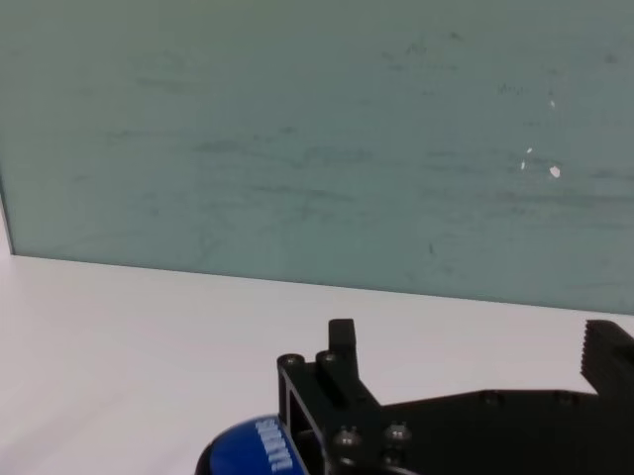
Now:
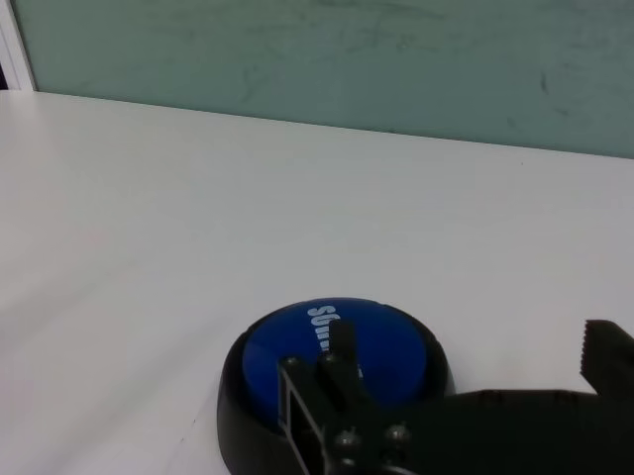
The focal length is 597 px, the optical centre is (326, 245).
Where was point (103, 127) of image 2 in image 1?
[77, 286]
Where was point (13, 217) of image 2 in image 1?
[7, 367]
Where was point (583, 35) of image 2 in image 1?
[455, 214]
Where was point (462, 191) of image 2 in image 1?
[374, 332]
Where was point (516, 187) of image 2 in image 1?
[415, 327]
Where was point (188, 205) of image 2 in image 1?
[156, 351]
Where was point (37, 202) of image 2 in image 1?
[26, 353]
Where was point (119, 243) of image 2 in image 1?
[101, 385]
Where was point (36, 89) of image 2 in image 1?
[13, 253]
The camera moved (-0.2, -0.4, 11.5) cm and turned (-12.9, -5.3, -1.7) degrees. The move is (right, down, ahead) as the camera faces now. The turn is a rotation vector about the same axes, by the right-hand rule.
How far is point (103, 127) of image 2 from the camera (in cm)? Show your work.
Same point in image 1: (77, 286)
Lens distortion: small
Corrected for the turn = (77, 286) rotated by (12.9, 5.3, 1.7) degrees = (138, 145)
Disparity in x = 138 - 103 = 35 px
Pixels from centre = 138 - 326 = -188 px
Depth = (focal length * move right - pixels from centre * move ahead) / disparity = (597 * (-0.2) - (-188) * 11.5) / 35 = (-119.4 - (-2162)) / 35 = 2042.6 / 35 = 58.4 cm
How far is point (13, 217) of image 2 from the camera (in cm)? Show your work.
Same point in image 1: (7, 367)
Lens distortion: small
Corrected for the turn = (7, 367) rotated by (12.9, 5.3, 1.7) degrees = (79, 220)
Disparity in x = 79 - 13 = 66 px
Pixels from centre = 79 - 326 = -247 px
Depth = (focal length * move right - pixels from centre * move ahead) / disparity = (597 * (-0.2) - (-247) * 11.5) / 66 = (-119.4 - (-2840.5)) / 66 = 2721.1 / 66 = 41.2 cm
